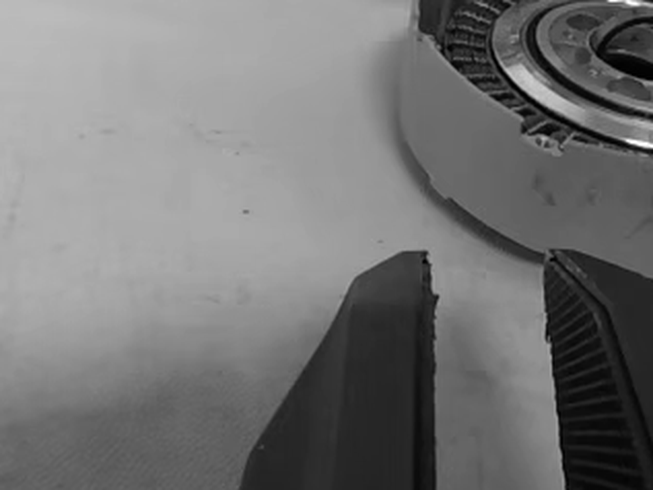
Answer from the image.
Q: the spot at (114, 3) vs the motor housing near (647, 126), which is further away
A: The spot at (114, 3).
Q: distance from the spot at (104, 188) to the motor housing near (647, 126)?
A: 10 centimetres.
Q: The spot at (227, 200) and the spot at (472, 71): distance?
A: 5 centimetres.
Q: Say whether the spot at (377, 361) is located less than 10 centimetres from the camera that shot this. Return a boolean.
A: True
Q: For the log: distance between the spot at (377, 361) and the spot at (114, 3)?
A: 15 centimetres.
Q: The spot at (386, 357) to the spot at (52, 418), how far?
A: 6 centimetres.
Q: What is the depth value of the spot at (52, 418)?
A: 12 centimetres.
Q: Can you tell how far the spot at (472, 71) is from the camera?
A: 15 centimetres.
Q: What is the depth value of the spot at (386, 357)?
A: 7 centimetres.
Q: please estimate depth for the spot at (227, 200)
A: 15 centimetres.
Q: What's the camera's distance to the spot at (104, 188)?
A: 15 centimetres.
